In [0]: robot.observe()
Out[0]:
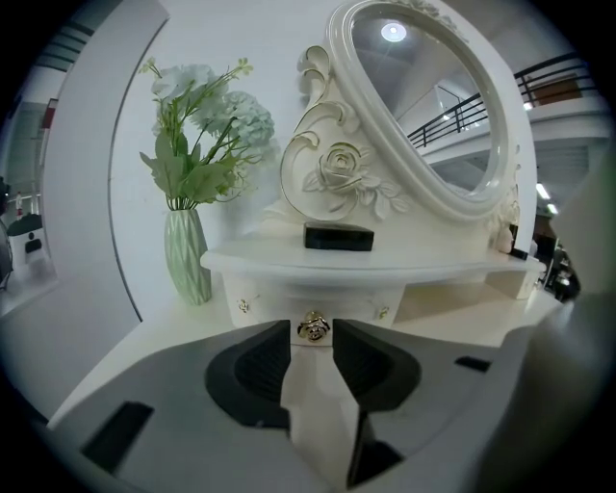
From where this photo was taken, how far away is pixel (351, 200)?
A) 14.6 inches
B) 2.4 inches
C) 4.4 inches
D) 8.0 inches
D
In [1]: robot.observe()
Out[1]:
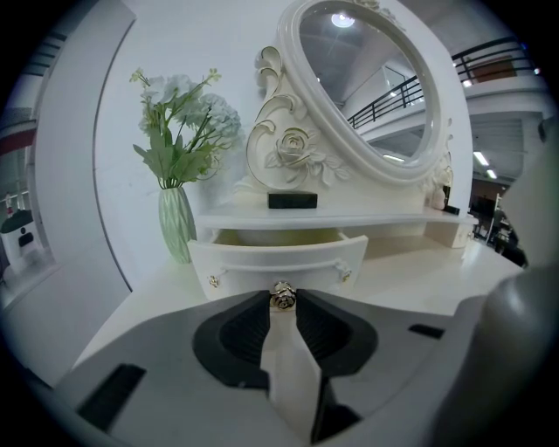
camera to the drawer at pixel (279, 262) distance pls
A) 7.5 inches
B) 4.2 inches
B
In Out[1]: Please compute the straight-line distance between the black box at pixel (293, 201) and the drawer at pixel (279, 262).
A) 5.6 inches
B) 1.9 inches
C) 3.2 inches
C
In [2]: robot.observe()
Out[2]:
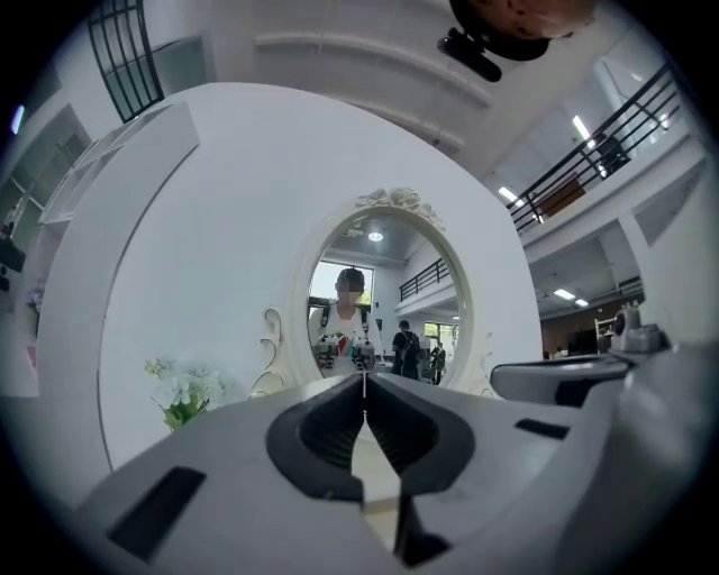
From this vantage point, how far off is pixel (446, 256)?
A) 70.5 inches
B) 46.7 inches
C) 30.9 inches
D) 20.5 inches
D
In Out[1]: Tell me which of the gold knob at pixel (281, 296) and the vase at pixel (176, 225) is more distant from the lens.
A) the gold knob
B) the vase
B
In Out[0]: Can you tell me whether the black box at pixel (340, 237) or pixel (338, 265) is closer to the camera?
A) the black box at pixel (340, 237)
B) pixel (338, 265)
B
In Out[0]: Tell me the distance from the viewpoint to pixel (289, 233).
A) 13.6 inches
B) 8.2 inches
B
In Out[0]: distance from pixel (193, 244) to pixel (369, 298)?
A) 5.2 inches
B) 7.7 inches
B
